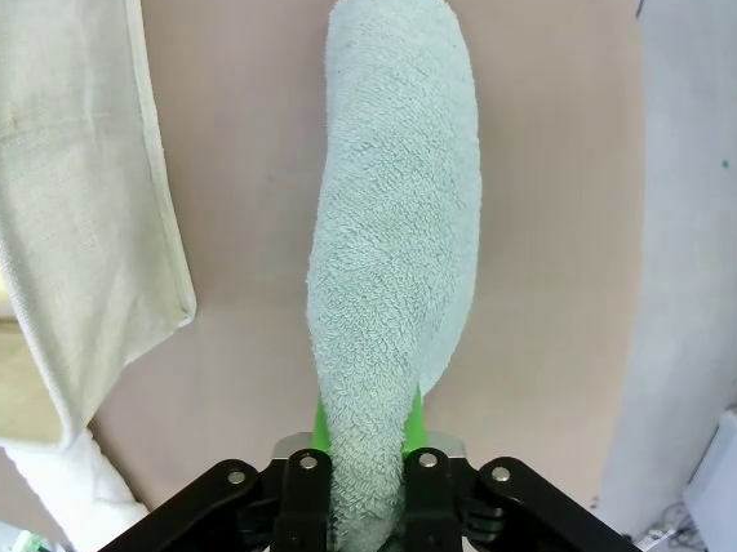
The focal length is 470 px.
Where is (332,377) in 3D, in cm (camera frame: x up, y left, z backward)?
(-2.7, 0.9, -12.1)

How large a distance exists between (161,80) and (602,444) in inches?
16.10

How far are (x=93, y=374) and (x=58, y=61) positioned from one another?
0.493ft

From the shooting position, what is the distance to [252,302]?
0.301 m

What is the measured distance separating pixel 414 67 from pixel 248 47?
0.142m

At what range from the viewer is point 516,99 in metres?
0.242

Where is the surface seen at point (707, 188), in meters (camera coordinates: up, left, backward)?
(0.263, -1.011, -1.125)

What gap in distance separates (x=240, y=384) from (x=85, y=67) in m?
0.235

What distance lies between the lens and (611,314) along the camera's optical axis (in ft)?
0.930

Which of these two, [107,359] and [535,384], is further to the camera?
[535,384]

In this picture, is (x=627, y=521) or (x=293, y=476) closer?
(x=293, y=476)

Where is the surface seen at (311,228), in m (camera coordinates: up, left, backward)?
(0.028, 0.034, -0.280)

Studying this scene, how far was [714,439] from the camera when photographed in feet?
4.721

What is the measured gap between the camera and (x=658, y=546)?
1.669 meters

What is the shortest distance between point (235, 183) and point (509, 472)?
0.231 m

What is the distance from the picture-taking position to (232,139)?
10.34 inches

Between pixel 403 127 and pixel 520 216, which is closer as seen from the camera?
pixel 403 127

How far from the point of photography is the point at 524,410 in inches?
12.47

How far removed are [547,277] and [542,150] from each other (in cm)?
7.9

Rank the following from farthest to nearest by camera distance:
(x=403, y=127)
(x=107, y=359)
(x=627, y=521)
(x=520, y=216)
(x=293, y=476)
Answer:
1. (x=627, y=521)
2. (x=520, y=216)
3. (x=107, y=359)
4. (x=403, y=127)
5. (x=293, y=476)

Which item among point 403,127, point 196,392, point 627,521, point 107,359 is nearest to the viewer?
point 403,127

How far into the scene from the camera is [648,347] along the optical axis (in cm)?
132.5

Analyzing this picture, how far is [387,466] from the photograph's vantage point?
0.109 meters
